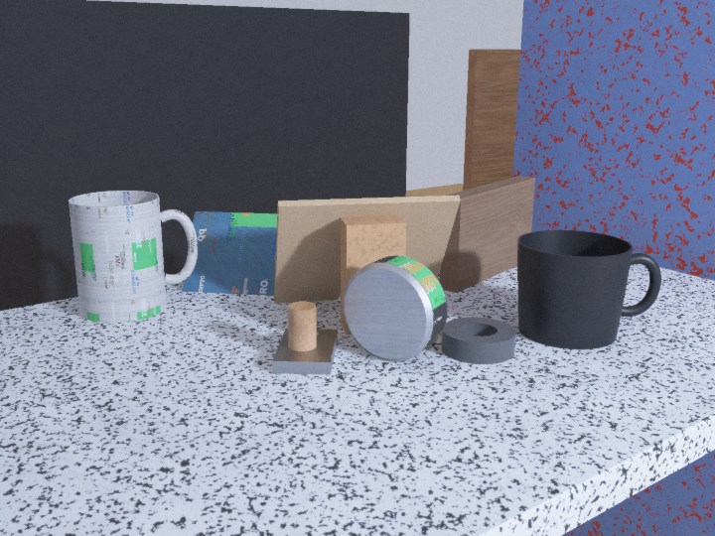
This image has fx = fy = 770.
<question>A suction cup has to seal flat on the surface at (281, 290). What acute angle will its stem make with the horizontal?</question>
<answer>about 34 degrees</answer>
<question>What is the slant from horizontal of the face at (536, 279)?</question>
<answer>about 86 degrees</answer>
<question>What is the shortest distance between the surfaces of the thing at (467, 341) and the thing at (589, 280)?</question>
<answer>about 2.3 cm</answer>
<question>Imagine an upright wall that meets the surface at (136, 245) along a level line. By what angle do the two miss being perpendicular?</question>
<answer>about 90 degrees</answer>
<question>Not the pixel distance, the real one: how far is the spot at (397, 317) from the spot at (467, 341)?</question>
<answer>about 6.3 cm</answer>
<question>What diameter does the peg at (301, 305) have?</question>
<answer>about 2.3 cm</answer>
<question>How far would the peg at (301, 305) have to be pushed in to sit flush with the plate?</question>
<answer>about 3.6 cm</answer>
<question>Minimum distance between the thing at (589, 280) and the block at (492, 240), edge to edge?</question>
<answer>about 9.5 cm</answer>
